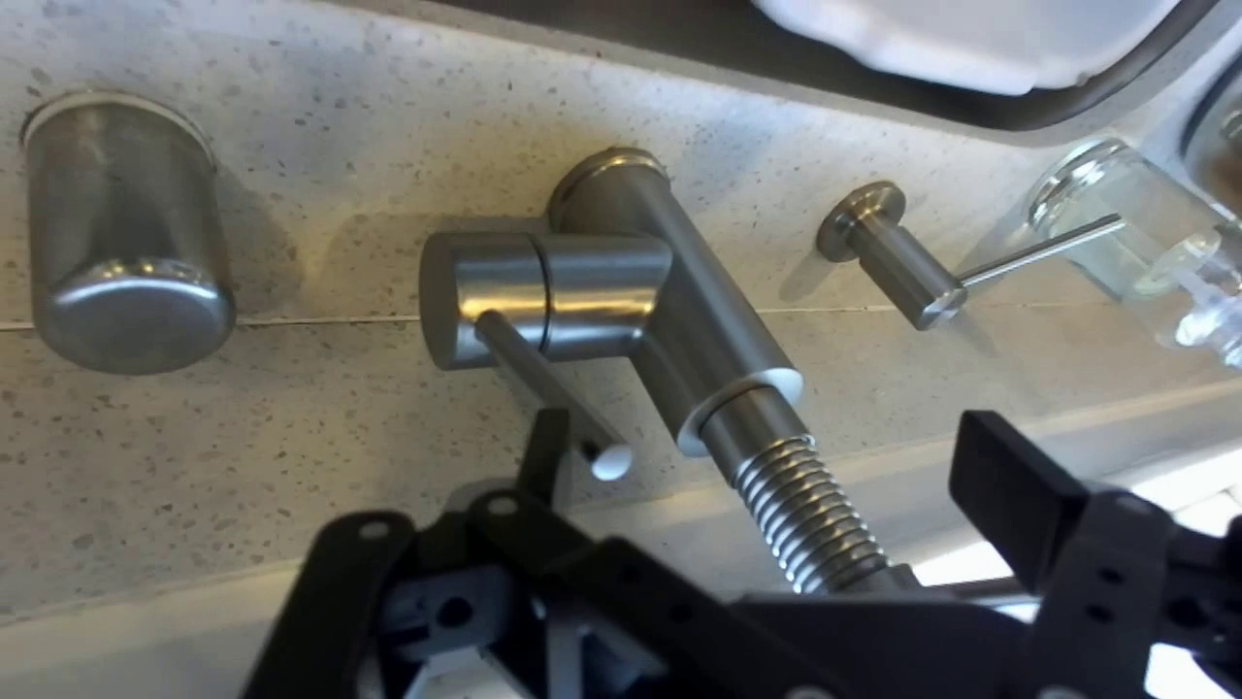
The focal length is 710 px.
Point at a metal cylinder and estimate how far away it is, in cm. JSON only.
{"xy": [131, 244], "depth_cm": 17.0}
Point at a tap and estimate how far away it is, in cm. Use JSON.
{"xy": [700, 301], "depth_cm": 24.0}
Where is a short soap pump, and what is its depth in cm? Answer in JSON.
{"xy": [902, 251], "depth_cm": 36.1}
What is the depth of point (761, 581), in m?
0.286
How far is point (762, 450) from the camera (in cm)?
21.7
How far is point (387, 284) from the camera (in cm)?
28.2
